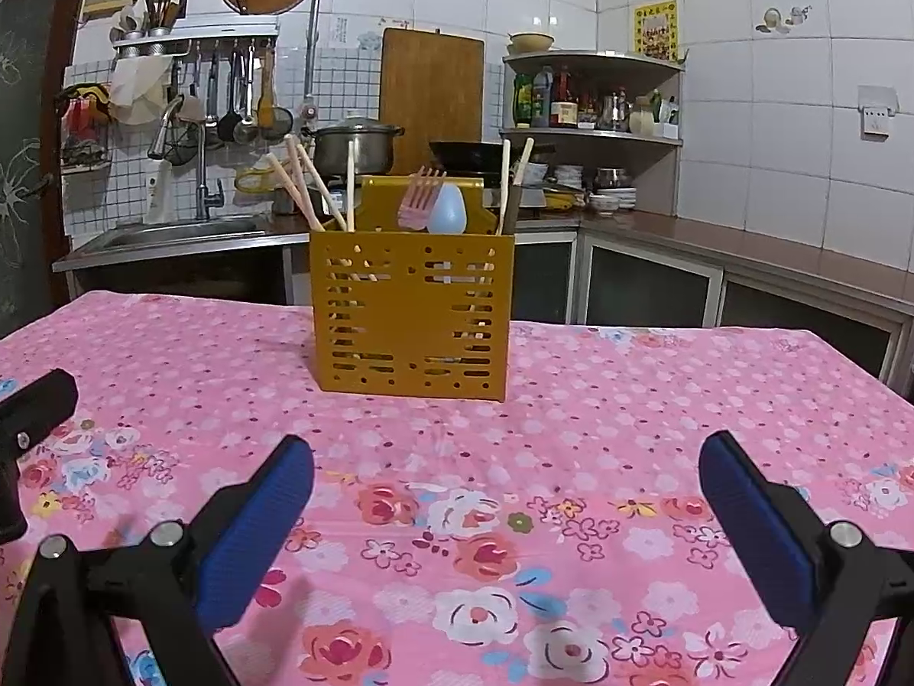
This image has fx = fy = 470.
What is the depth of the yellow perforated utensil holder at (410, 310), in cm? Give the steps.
Actual size ≈ 14.9 cm
Opposite edges: (314, 309), (509, 318)
Size in the image = √((509 − 314)² + (318 − 309)²) = 195 px
Depth = focal length × actual size / size in the image = 470 × 14.9 / 195 = 35.9 cm
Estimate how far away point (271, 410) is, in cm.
31.5
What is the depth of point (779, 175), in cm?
141.9
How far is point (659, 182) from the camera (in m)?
1.875
